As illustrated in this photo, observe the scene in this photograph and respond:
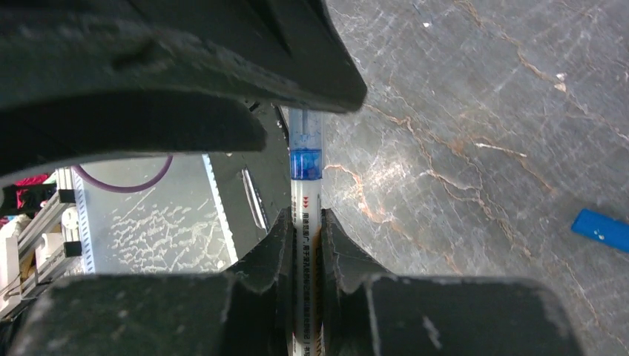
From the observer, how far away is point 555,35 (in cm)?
21.5

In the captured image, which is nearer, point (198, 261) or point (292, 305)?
point (292, 305)

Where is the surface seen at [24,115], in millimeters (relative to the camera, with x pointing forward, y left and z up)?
(87, 79, 18)

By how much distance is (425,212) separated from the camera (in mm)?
254

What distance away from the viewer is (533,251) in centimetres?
21.3

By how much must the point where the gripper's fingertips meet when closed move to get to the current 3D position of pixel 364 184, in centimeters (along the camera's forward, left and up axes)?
(13.6, -4.8, 1.2)

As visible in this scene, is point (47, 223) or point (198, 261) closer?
point (198, 261)

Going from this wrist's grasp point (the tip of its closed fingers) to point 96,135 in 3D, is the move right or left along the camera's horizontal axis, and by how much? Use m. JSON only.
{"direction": "left", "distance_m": 0.066}

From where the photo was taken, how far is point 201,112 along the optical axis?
0.13 metres

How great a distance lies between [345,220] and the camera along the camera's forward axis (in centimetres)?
29.4

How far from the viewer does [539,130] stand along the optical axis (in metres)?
0.22

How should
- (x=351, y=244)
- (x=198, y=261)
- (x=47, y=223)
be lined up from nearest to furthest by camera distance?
(x=351, y=244), (x=198, y=261), (x=47, y=223)

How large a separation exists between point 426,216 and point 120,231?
48.3 cm

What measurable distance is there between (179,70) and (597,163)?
24.5 centimetres

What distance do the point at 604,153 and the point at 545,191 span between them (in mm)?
38

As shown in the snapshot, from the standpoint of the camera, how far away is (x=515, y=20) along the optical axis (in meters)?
0.23

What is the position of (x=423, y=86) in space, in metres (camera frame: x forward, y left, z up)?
(0.262, -0.090, 0.076)

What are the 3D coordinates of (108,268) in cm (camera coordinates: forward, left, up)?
(52.8, 33.9, -14.8)

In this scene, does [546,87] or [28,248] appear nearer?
[546,87]

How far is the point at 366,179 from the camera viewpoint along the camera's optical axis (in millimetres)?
285

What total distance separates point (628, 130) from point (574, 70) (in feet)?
0.16

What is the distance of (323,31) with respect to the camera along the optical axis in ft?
0.32

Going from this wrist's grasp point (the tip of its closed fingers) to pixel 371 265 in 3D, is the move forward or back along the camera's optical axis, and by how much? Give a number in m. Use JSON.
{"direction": "back", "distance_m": 0.067}

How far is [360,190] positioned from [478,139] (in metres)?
0.10

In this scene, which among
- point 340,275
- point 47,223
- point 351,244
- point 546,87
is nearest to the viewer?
point 340,275

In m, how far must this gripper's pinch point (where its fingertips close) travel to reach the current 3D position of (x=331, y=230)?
0.04

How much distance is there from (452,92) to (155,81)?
239mm
